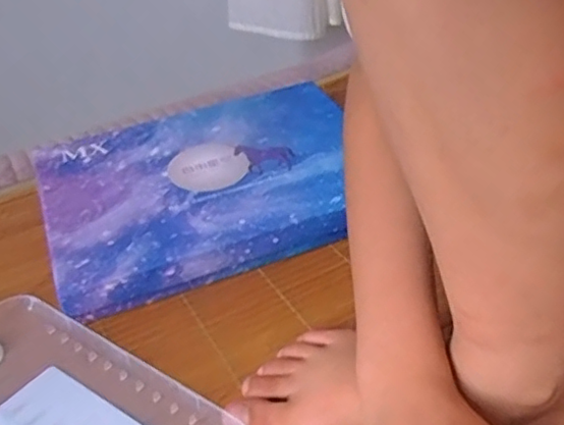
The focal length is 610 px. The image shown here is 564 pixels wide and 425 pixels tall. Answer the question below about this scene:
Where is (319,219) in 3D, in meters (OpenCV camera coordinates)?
(0.027, 0.005, 0.445)

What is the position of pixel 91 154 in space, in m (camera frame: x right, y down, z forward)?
(-0.164, -0.050, 0.518)

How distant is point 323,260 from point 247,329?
0.086 m

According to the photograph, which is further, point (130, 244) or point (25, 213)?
point (25, 213)

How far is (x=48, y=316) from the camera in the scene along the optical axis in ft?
1.363

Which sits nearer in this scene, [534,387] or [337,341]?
[534,387]

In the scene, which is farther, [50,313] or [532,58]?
[50,313]

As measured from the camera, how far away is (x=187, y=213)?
45.3 cm

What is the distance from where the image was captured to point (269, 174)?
0.482 metres

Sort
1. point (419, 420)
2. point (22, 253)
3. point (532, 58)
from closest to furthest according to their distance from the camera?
1. point (532, 58)
2. point (419, 420)
3. point (22, 253)

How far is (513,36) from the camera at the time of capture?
0.123m

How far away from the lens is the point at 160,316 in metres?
0.423

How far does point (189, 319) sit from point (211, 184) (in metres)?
0.113

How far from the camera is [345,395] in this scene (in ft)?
1.076

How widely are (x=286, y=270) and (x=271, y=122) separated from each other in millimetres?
152

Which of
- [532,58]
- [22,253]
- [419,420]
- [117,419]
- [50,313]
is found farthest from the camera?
[22,253]

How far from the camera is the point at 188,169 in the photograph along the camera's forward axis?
493 millimetres

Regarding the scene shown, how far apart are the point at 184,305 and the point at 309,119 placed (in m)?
0.211

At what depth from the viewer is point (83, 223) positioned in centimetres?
44.9

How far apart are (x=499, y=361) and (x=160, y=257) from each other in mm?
233

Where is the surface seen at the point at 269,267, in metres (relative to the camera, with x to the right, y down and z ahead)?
(-0.009, 0.041, 0.451)

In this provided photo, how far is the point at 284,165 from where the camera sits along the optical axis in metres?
0.490
